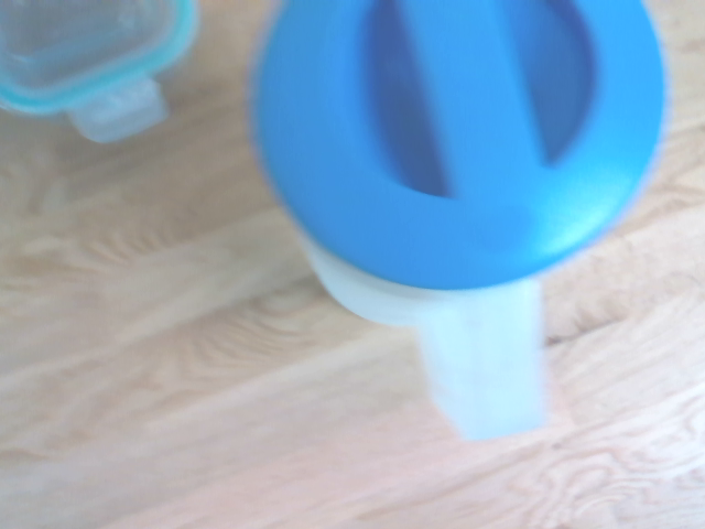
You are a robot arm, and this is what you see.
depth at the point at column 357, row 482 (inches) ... 16
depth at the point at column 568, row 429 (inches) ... 17
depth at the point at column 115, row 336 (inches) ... 17
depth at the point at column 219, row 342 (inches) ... 17
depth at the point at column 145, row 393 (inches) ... 17
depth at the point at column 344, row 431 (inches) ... 17
